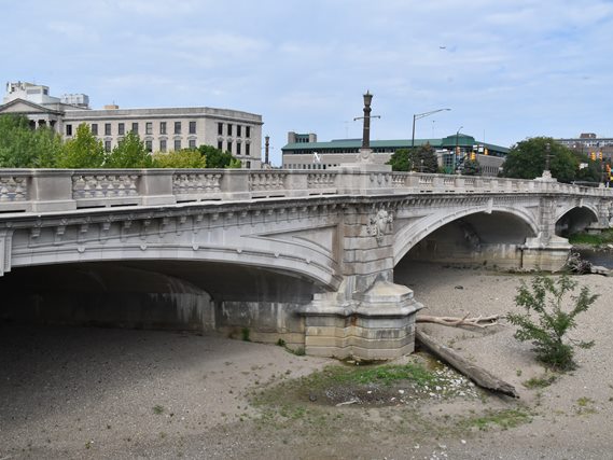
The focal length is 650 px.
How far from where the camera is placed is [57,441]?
47.2ft

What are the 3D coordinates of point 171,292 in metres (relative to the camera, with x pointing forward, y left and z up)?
(22.32, 4.63, -2.15)

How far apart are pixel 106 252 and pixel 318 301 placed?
9.41 meters

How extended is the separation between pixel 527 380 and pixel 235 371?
863 centimetres

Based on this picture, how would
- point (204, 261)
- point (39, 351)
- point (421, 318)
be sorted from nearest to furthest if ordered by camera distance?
point (204, 261) < point (39, 351) < point (421, 318)

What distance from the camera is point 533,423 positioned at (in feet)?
53.3

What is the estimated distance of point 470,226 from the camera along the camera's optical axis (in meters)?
45.2

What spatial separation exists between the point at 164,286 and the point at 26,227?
1031 centimetres

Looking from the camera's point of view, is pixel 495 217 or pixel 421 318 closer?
pixel 421 318

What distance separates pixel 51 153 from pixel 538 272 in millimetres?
32166

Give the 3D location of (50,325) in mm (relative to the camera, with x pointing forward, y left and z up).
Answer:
(22881, 9073, -3393)

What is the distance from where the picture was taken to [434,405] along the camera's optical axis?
57.6ft

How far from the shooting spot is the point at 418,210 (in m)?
26.6

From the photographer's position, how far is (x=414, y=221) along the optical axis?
87.5 ft

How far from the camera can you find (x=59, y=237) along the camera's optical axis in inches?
492

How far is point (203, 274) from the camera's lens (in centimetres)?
2007

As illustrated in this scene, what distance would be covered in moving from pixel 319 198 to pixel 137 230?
7040mm

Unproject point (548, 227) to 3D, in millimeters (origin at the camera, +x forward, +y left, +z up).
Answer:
(46488, -17125, 152)

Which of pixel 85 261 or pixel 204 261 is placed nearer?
pixel 85 261

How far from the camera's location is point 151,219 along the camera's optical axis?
1428cm

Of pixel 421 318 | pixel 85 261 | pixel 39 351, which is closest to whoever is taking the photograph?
pixel 85 261

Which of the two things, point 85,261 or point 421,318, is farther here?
point 421,318

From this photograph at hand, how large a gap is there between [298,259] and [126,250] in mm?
6913
